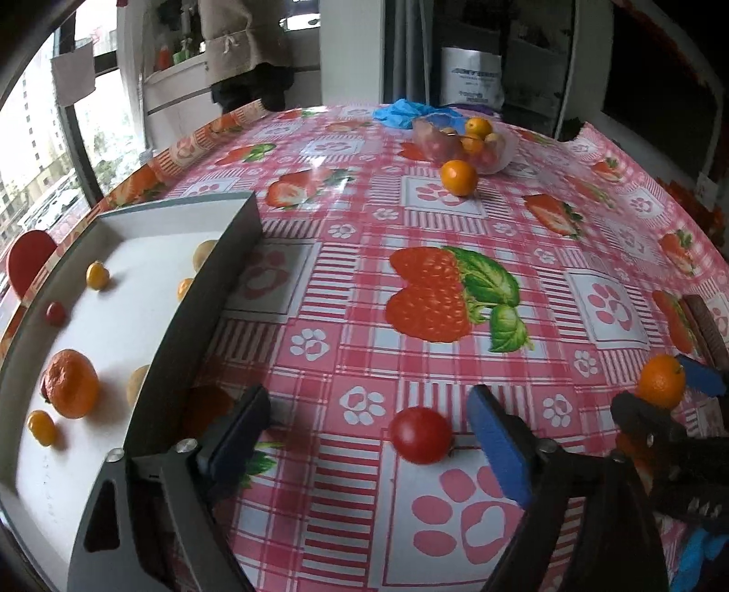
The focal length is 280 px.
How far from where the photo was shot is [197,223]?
0.193 meters

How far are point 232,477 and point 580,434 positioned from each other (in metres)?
0.154

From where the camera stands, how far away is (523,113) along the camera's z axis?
1191mm

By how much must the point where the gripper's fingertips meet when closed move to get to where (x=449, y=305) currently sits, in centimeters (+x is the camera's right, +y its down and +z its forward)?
(4.7, -3.8, 2.4)

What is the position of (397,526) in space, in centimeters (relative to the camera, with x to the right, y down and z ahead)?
(1.2, 8.4, 8.6)

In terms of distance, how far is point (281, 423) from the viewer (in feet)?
0.371

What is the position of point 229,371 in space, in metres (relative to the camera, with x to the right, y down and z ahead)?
(-0.069, 0.031, 0.128)

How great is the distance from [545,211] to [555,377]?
0.637 feet

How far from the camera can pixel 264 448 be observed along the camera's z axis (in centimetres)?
10.6

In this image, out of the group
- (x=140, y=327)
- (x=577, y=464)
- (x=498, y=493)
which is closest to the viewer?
(x=577, y=464)

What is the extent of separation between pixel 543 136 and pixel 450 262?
60.4 cm

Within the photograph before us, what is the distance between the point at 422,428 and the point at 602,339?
0.472 ft

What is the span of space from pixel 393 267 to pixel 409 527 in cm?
14.3

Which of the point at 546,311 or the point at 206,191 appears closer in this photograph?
the point at 546,311

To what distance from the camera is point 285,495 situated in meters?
0.093

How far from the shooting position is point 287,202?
0.229m

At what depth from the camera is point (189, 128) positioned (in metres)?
1.124

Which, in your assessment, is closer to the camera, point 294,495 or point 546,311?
point 294,495

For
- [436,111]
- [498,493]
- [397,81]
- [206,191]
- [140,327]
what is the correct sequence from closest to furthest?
[498,493], [140,327], [206,191], [436,111], [397,81]

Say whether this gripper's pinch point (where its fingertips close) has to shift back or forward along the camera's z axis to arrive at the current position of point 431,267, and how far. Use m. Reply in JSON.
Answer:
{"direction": "forward", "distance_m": 0.044}

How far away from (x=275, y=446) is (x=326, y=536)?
0.147ft

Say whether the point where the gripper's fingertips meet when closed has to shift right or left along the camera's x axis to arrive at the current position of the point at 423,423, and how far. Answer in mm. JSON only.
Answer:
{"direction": "right", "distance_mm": 20}

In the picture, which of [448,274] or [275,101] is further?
[275,101]

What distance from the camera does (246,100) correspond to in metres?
0.921

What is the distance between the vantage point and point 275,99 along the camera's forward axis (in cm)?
94.1

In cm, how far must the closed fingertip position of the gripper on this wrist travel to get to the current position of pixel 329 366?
2.0

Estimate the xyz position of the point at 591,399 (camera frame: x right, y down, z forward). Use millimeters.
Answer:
(124, 49, 114)
